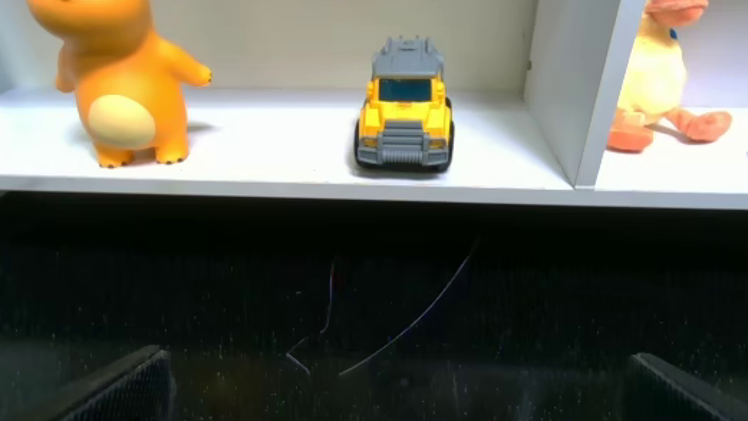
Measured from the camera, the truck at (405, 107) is 28.4 cm away.
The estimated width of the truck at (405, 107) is 5.5 cm.
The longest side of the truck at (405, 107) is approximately 8.1 cm.
